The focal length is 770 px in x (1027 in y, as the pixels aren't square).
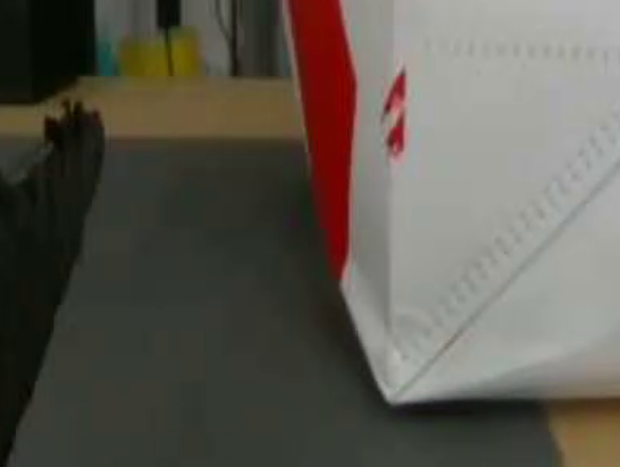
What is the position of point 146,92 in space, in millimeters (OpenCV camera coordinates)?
(-165, -107, 786)

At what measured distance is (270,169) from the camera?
21.82 inches

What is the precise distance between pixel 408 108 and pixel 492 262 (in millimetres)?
50

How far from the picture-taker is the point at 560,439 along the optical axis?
27.1cm

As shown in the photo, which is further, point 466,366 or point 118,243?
point 118,243

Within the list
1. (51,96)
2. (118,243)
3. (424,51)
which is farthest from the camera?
(51,96)

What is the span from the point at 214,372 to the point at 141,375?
0.095ft

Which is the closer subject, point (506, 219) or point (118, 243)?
point (506, 219)

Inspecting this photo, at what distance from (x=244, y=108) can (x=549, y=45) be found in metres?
0.49

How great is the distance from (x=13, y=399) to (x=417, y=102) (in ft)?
0.59

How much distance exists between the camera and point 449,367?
0.890 ft

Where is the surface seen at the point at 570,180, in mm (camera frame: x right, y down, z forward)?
(89, -13, 255)

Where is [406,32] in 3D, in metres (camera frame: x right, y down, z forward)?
(0.033, -0.050, 0.252)

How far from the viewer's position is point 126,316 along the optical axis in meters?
0.36

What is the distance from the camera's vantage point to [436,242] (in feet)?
0.86

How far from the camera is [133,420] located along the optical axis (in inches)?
11.44

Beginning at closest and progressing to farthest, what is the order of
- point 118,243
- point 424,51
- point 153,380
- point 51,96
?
point 424,51 < point 153,380 < point 118,243 < point 51,96

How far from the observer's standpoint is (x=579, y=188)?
10.06 inches

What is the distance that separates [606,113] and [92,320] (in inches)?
9.10

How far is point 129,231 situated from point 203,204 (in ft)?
0.18

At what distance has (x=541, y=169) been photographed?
255 mm

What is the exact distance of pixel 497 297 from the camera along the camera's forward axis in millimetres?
265
